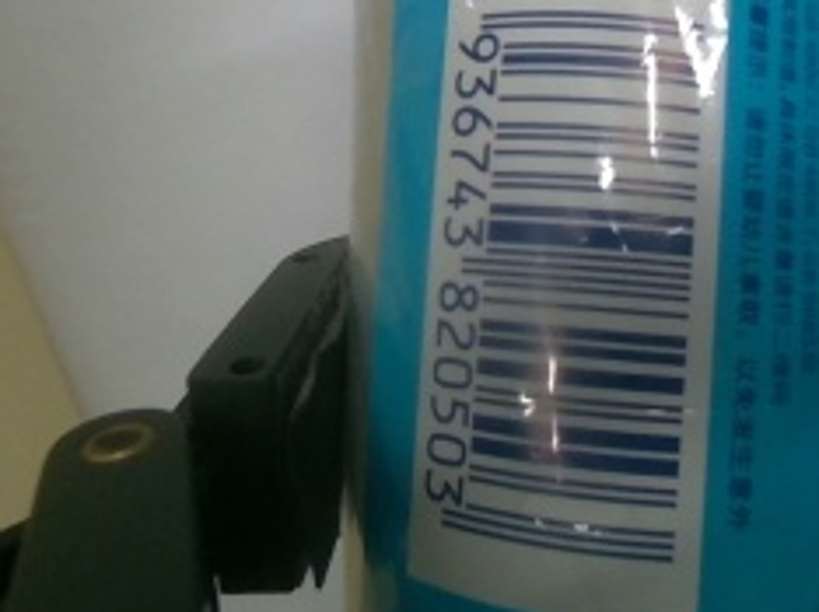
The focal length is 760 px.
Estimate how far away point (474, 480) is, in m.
0.067
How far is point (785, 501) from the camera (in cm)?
6.7
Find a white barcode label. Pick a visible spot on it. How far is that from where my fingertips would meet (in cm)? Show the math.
Where the fingertips would meet: pixel (579, 292), depth: about 11.4 cm
White barcode label: pixel (561, 410), depth: about 6.6 cm
Forward = object depth - fingertip depth = 6.6 - 11.4 = -4.8 cm
Right of the fingertips: about -0.6 cm
Down from the fingertips: about 0.7 cm
Straight-line distance = sqrt(forward^2 + right^2 + down^2) = sqrt((-4.8)^2 + (-0.6)^2 + 0.7^2) = 4.9 cm
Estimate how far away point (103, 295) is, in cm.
24.6
